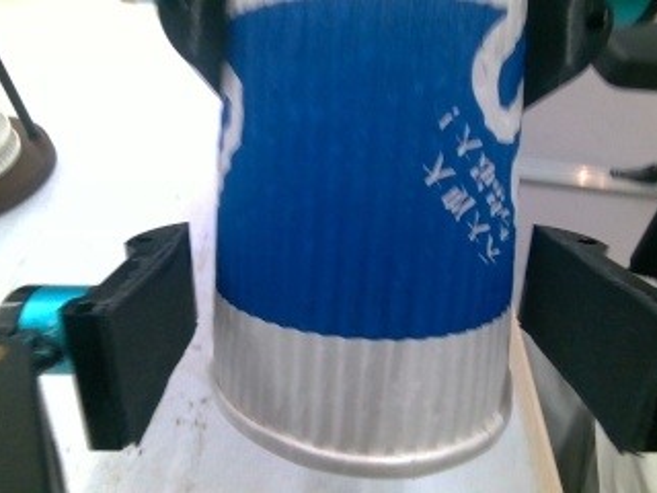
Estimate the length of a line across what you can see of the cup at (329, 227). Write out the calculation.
Real size ≈ 6.4 cm
Edges: (219, 223), (514, 236)
Size in the image = √((514 - 219)² + (236 - 223)²) = 295 px
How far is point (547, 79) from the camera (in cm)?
9.6
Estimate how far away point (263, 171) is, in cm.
8.9
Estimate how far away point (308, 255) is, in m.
0.09
